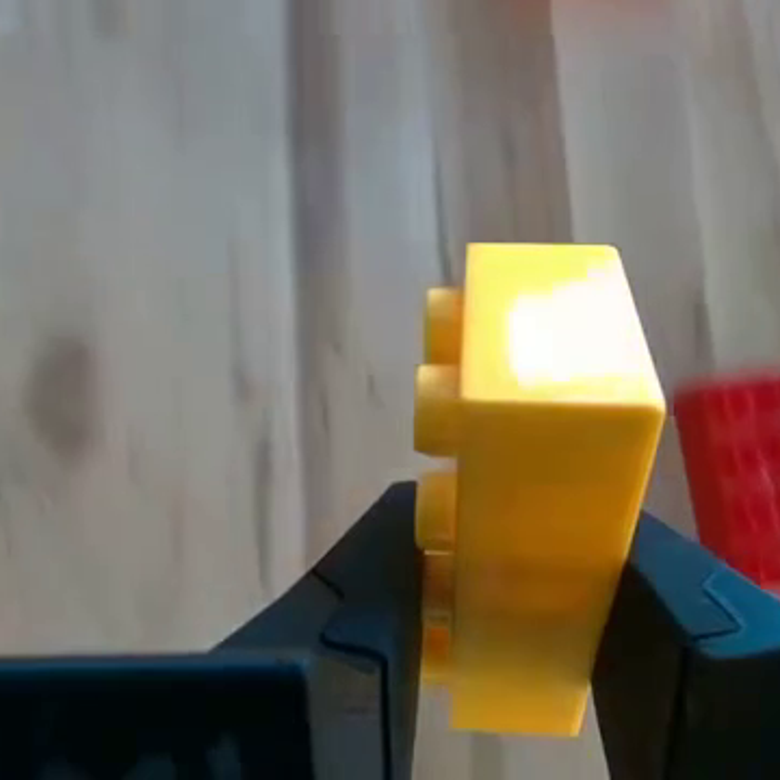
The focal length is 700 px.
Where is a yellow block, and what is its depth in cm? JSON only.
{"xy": [536, 477], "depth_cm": 7.2}
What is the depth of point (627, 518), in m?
0.074
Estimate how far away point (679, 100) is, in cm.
23.2
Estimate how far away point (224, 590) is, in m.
0.192
